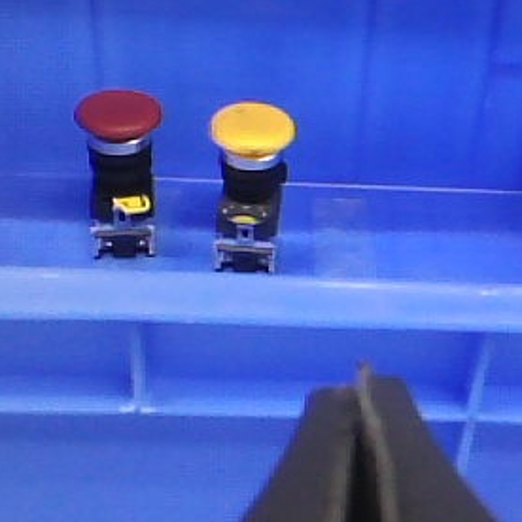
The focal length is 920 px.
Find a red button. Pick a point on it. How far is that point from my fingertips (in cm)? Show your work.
Where the fingertips would meet: at (359, 450), depth ~ 11.7 cm
Red button: at (116, 118), depth ~ 40.5 cm
Forward = object depth - fingertip depth = 40.5 - 11.7 = 28.8 cm
Right of the fingertips ~ -10.4 cm
Down from the fingertips ~ -6.7 cm
Distance = sqrt(forward**2 + right**2 + down**2) = sqrt(28.8**2 + (-10.4)**2 + (-6.7)**2) = 31.3 cm
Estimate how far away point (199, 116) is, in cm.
47.0
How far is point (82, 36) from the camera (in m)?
0.447
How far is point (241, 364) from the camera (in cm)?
17.6
